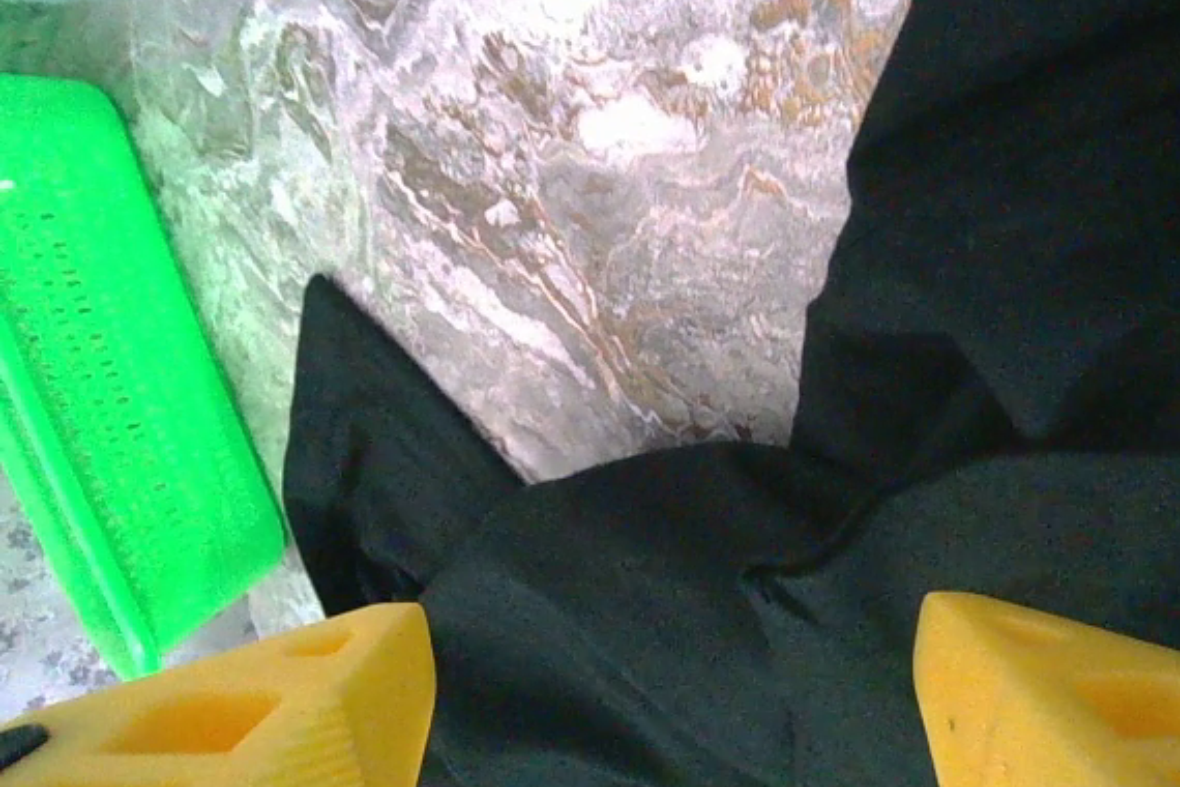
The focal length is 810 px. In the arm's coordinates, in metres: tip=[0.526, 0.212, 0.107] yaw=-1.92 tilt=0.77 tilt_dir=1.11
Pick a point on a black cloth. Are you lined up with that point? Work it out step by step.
Black cloth: at (1060, 413)
Where the gripper would land, going straight down: (960, 418)
Error right in the picture ≈ 0.019 m
Error up in the picture ≈ 0.010 m
Picture right, in the arm's axes = (cos(yaw), sin(yaw)) = (cos(-1.92), sin(-1.92)) = (-0.342, -0.940)
Picture up, in the arm's axes = (-sin(yaw), cos(yaw)) = (0.940, -0.342)
Move = error right × picture right + error up × picture up = 0.019 × (-0.342, -0.940) + 0.010 × (0.940, -0.342) = (0.003, -0.021) m
Goal = tip + move = (0.526, 0.212) + (0.003, -0.021) = (0.529, 0.191) m
Distance to move = √(0.003² + (-0.021)²) = 0.021 m
Lined up (within 0.02 m)? 0.021 ≥ 0.02, so no
